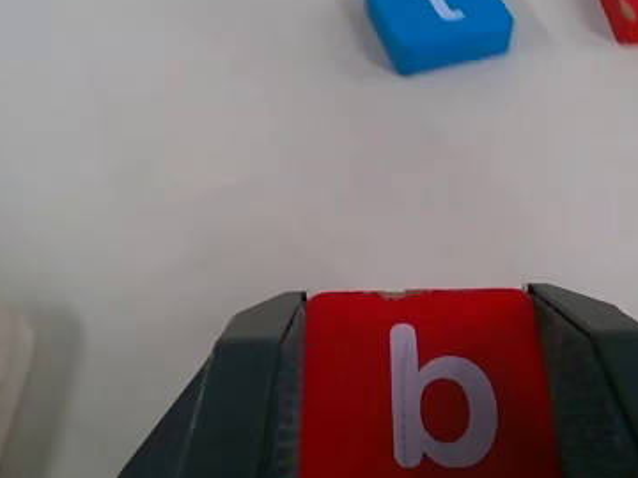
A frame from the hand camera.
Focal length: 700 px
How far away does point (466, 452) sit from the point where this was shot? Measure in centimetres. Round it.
9 centimeters
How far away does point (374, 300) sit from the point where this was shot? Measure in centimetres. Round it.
10 centimeters
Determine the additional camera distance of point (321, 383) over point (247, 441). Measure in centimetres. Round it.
3 centimeters
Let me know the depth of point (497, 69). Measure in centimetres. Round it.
18 centimeters
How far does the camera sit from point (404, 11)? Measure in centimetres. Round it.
19 centimeters
